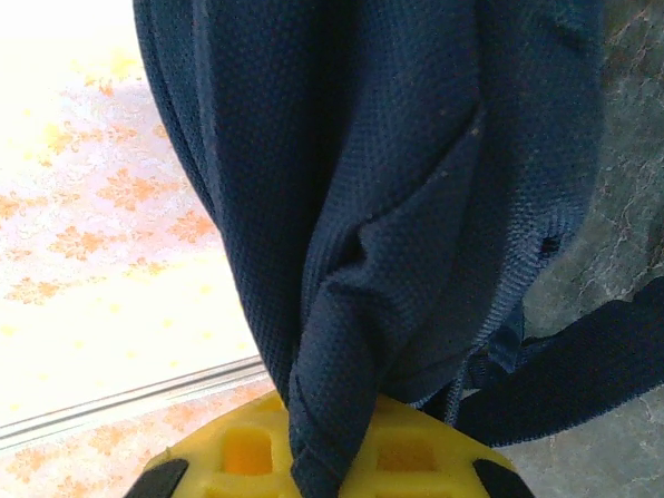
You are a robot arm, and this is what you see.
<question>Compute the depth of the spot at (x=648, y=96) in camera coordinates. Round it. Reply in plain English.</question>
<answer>0.19 m, roughly.</answer>
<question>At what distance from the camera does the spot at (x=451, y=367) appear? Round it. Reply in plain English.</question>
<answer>The camera is 0.08 m from the spot at (x=451, y=367).</answer>
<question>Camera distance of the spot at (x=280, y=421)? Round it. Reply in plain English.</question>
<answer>It's about 0.08 m away.</answer>
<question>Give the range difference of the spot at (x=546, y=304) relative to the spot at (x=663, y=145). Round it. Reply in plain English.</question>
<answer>I'd say 0.07 m.</answer>
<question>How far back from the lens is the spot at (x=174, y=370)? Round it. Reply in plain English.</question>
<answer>The camera is 0.80 m from the spot at (x=174, y=370).</answer>
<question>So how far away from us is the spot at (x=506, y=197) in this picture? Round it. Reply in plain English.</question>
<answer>Roughly 0.06 m.</answer>
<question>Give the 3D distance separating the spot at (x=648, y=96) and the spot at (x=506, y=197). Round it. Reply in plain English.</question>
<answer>~0.18 m</answer>
